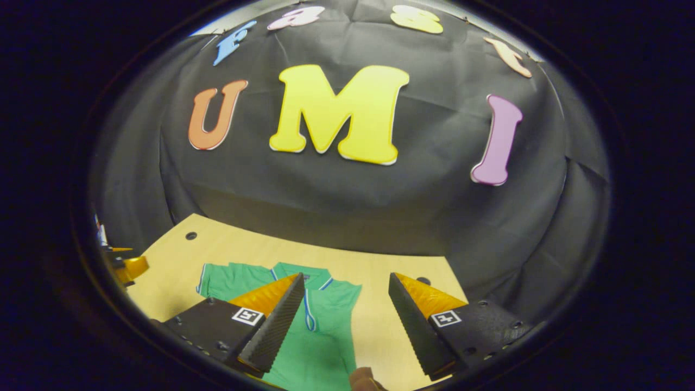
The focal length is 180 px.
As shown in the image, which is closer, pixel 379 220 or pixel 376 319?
pixel 376 319

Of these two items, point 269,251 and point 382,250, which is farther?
point 382,250

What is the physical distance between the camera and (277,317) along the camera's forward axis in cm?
7.2

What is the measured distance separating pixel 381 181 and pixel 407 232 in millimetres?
218

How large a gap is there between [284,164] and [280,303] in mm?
437

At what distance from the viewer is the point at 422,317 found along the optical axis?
6.8 cm

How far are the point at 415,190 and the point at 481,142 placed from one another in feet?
0.84

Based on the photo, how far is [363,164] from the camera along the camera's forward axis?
17.04 inches

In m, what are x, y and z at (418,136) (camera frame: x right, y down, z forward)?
(0.175, -0.182, 0.380)

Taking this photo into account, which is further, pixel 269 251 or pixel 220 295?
pixel 269 251

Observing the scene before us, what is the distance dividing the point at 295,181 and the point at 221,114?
0.40m

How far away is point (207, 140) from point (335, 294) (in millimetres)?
709

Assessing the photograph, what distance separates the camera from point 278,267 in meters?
0.45

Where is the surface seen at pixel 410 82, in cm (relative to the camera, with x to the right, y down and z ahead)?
(16.2, -34.7, 32.7)

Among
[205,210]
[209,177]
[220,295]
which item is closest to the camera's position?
[220,295]

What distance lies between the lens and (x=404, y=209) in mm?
475

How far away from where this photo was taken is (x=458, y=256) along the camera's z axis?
0.54 m

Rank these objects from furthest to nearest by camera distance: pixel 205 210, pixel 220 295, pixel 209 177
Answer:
pixel 205 210 → pixel 209 177 → pixel 220 295

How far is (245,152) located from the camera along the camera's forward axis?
17.68 inches

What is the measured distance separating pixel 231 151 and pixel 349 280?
1.940 ft

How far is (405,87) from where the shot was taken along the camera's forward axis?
13.22 inches

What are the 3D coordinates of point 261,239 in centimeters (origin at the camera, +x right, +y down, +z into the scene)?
(-32.0, 16.6, 57.2)

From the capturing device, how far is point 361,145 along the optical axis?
412 millimetres
